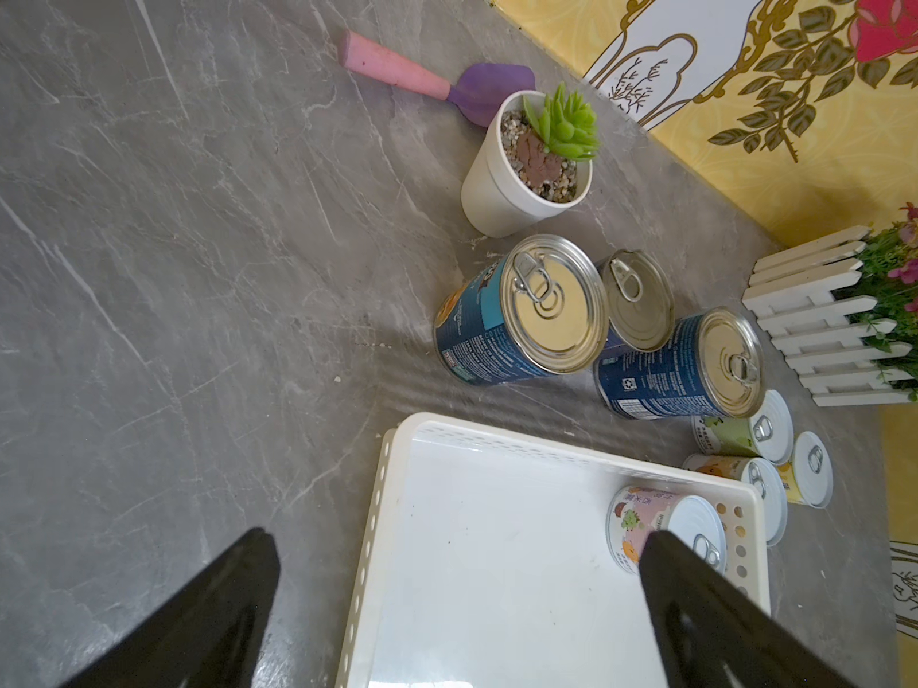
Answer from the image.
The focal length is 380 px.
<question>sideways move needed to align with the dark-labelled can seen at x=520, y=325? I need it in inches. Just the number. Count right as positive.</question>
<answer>+1.6</answer>
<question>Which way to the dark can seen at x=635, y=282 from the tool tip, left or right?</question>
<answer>right</answer>
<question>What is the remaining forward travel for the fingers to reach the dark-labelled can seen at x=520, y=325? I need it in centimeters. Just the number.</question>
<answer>14.8</answer>
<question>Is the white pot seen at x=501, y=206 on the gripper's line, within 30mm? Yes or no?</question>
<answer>no</answer>
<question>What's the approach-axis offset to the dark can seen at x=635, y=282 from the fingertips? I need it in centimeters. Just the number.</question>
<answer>20.9</answer>
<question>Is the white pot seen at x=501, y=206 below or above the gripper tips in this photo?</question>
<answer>above</answer>
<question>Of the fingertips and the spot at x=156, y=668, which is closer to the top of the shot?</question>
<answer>the fingertips</answer>
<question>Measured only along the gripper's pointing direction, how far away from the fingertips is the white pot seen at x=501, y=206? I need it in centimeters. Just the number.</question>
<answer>26.2</answer>
